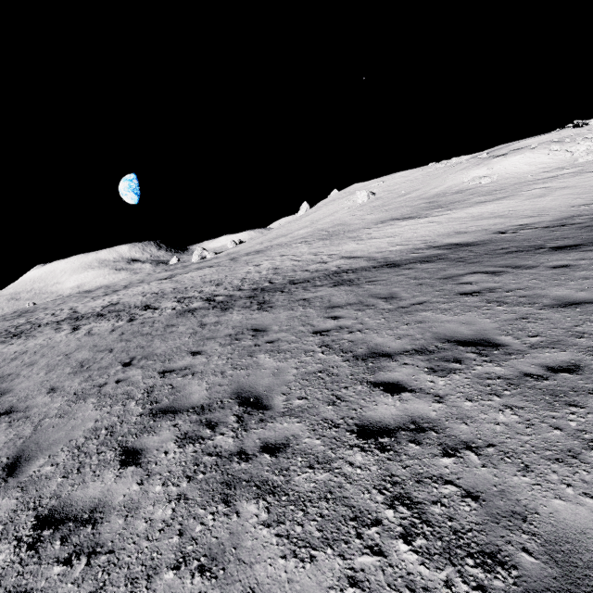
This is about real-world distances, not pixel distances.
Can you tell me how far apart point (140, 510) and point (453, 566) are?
327 cm

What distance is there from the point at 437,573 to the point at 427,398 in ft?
7.21

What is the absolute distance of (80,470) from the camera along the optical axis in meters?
4.48

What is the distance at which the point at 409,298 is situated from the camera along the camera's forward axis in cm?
872

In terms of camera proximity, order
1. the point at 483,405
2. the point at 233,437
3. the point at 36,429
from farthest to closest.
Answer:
the point at 36,429, the point at 233,437, the point at 483,405

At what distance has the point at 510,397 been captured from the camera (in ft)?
12.5

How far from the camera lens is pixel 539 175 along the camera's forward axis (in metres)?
29.2

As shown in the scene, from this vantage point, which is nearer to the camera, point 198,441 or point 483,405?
point 483,405

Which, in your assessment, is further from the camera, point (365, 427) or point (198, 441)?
point (198, 441)

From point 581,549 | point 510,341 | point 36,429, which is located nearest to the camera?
point 581,549

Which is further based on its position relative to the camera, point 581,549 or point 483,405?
point 483,405

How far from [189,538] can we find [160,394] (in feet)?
12.9

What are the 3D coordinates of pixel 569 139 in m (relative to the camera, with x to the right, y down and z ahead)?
(29.74, -17.12, 32.31)

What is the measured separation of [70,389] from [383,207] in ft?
141

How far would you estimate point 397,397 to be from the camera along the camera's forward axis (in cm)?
437

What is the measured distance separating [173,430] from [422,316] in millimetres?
5816

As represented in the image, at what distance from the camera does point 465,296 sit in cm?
775

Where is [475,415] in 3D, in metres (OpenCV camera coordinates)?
(2.21, 1.47, 3.65)

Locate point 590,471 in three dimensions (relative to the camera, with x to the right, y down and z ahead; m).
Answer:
(2.65, 1.57, 2.67)

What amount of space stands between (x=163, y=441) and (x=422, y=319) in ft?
19.2

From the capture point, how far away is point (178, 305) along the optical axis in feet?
59.8

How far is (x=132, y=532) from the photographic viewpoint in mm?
3199

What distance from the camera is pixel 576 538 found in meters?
2.22
